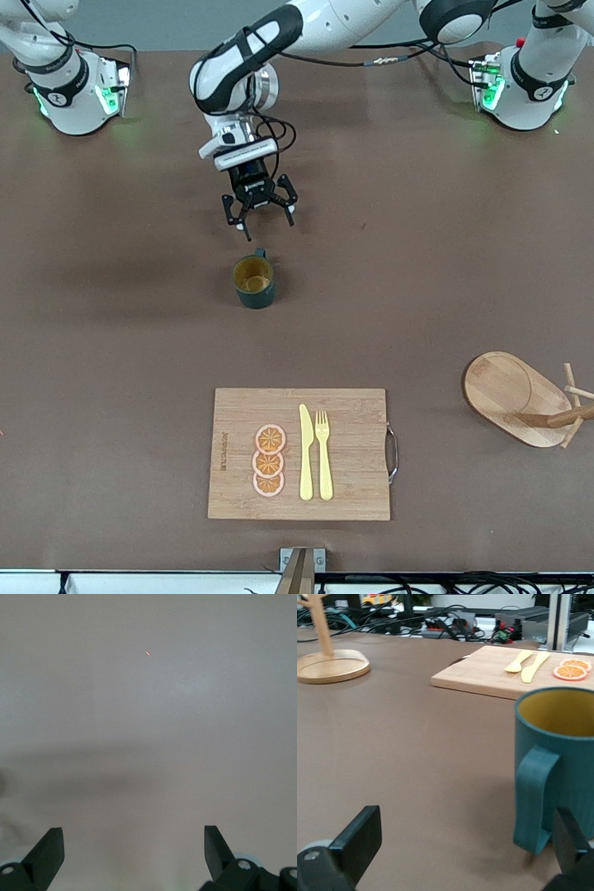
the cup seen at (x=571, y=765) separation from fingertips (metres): 0.072
